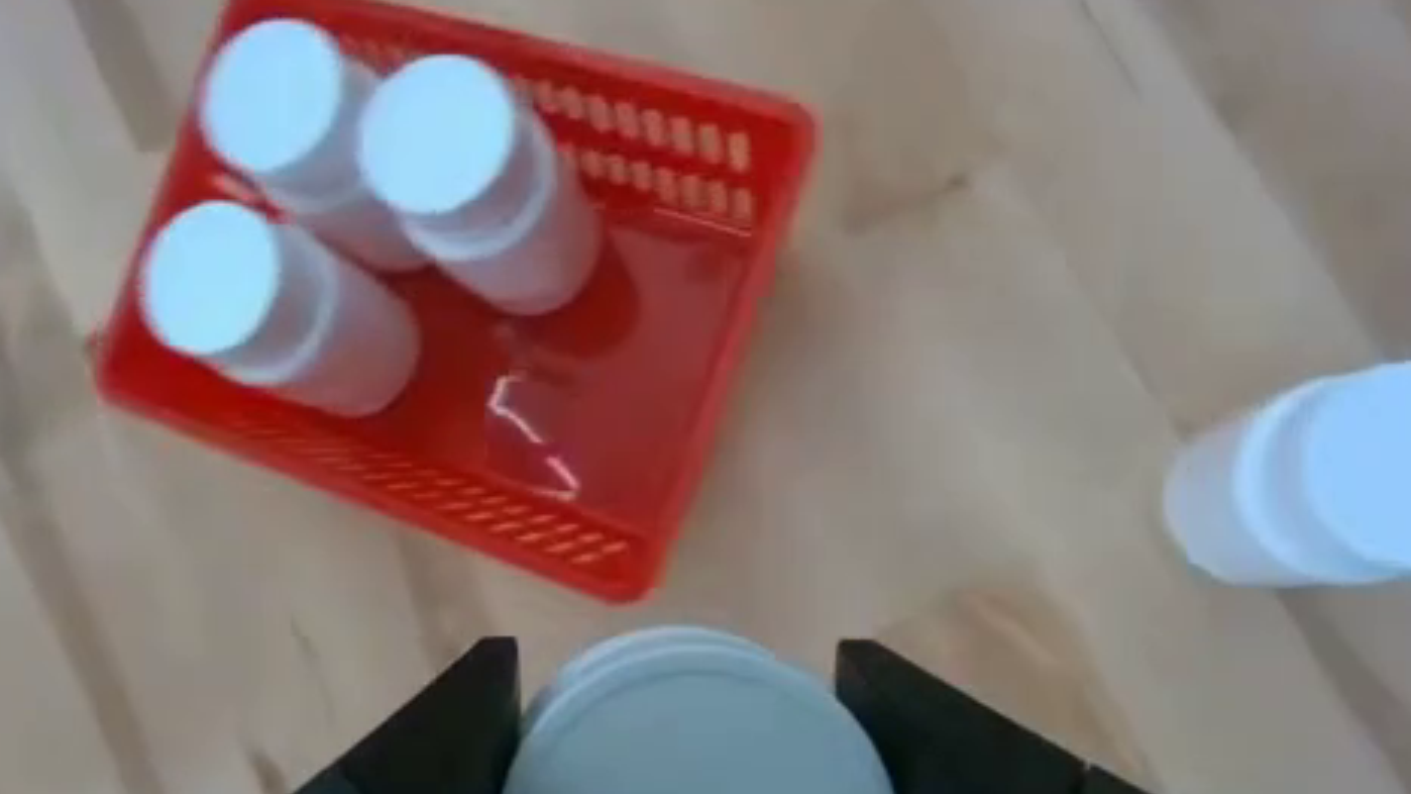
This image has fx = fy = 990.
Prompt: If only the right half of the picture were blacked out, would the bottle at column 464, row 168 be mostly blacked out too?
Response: No.

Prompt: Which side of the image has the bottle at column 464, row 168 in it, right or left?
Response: Left.

